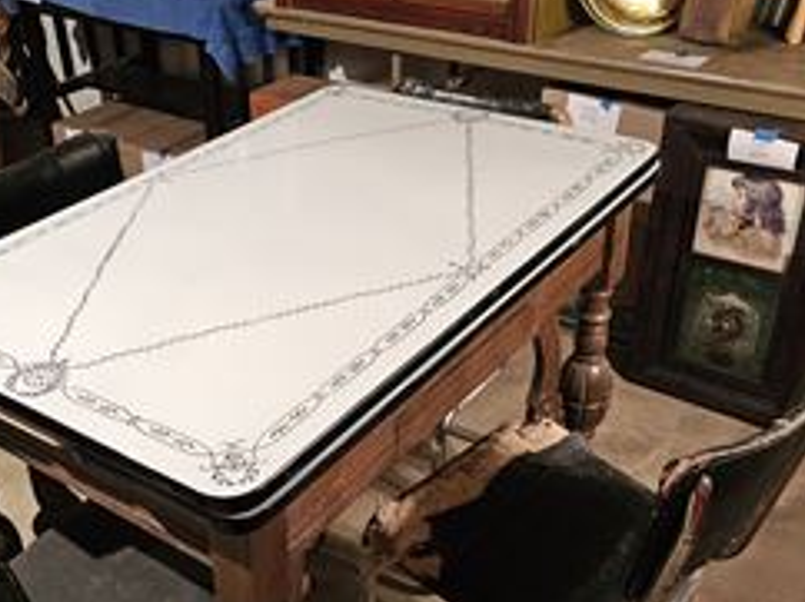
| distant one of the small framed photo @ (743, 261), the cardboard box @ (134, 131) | the cardboard box |
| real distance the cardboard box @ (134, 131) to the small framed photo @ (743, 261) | 1584 millimeters |
